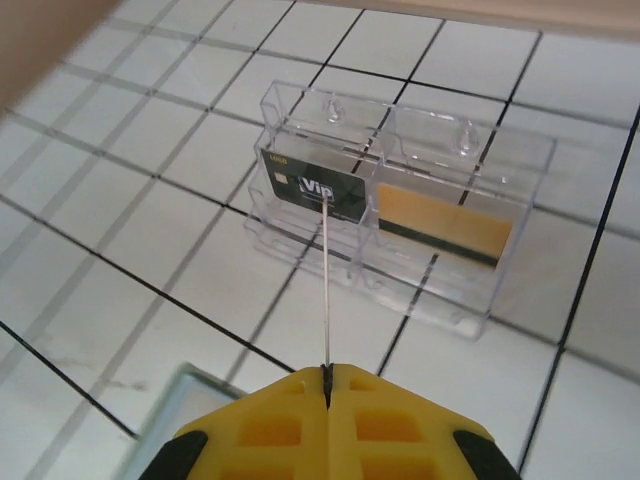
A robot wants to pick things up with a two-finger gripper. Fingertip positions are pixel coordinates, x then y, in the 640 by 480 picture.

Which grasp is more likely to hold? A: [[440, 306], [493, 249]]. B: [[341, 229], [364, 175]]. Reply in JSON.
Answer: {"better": "B", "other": "finger_hits_object"}

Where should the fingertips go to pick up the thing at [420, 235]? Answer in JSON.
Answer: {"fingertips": [[345, 228], [394, 182]]}

